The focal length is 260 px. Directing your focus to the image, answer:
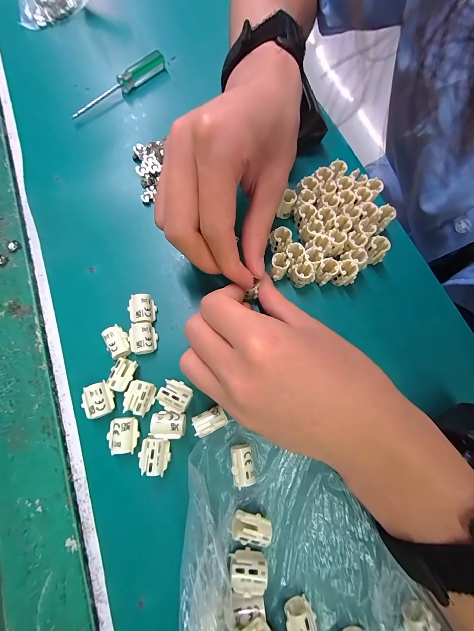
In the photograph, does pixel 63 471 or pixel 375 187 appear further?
pixel 375 187

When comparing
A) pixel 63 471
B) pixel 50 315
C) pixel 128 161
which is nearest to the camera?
pixel 63 471

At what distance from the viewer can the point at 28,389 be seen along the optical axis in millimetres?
188

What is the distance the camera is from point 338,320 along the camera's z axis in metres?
0.187

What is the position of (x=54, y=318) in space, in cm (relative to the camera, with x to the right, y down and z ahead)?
(-14.5, 0.2, 20.5)

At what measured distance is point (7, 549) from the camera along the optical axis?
16.0 centimetres

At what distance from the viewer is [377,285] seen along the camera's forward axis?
0.216 metres

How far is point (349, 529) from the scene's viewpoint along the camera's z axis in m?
0.165

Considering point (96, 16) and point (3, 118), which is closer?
point (3, 118)

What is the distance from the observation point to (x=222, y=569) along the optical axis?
13.4 cm

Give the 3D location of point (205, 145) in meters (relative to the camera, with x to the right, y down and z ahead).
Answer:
(-0.016, -0.087, 0.132)

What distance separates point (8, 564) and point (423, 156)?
439mm

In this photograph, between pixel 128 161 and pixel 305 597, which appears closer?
pixel 305 597

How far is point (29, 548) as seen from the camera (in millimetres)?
160

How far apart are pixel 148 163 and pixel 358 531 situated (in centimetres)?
32.7

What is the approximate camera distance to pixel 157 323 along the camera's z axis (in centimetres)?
20.4

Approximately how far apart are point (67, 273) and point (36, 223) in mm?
60

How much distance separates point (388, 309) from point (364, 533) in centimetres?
15.5

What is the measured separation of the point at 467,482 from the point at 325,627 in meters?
0.119

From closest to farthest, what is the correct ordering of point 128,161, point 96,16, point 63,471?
point 63,471, point 128,161, point 96,16

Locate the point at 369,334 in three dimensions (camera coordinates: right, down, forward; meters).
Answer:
(0.100, 0.014, 0.194)

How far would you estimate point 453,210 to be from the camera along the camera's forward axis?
23.4 centimetres

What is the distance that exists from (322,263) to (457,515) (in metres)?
0.159
